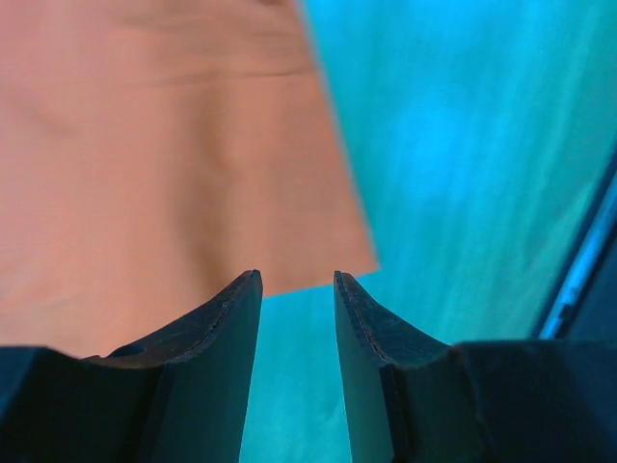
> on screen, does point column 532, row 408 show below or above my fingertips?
below
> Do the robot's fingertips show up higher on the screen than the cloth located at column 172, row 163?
nope
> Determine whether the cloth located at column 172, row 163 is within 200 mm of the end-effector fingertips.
yep
